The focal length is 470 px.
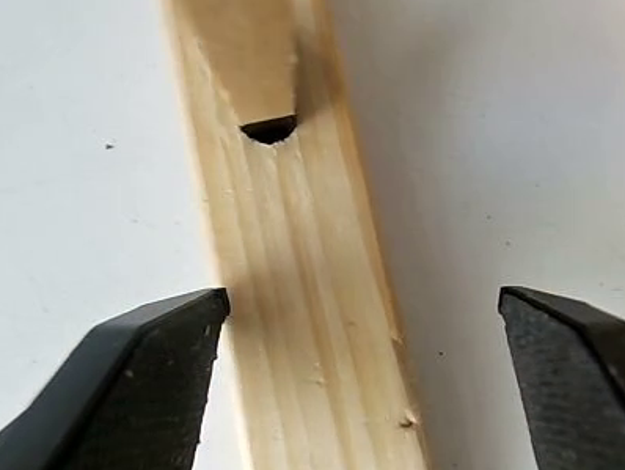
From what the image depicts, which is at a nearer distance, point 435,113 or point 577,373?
point 577,373

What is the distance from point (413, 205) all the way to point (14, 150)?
0.10 meters

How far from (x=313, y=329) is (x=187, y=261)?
0.04 m

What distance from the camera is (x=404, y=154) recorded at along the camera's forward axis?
4.80 inches

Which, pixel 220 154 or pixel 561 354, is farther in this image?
pixel 220 154

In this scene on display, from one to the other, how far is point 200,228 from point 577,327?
0.09 metres

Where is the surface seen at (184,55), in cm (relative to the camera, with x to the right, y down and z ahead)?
(-3.0, -4.2, 11.9)

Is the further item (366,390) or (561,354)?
(366,390)

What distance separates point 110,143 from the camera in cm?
12.3

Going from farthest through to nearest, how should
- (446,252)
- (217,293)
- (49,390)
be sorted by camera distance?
1. (446,252)
2. (217,293)
3. (49,390)

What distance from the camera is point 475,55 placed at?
0.13 metres

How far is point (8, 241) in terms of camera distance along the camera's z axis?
0.12 meters

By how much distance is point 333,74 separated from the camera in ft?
0.37

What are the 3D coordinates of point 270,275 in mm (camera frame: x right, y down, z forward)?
(-9, 9, 105)

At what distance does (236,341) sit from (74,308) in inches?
1.59

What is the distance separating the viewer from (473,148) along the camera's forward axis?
12.5 centimetres

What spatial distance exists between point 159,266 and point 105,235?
0.01 m

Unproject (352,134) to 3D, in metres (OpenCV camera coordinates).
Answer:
(0.009, -0.023, 0.111)

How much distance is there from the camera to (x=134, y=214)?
119mm

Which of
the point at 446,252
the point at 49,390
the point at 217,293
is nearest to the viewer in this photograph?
the point at 49,390

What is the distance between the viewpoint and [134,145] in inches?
4.83

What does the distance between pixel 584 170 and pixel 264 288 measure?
0.305ft

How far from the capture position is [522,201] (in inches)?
4.85
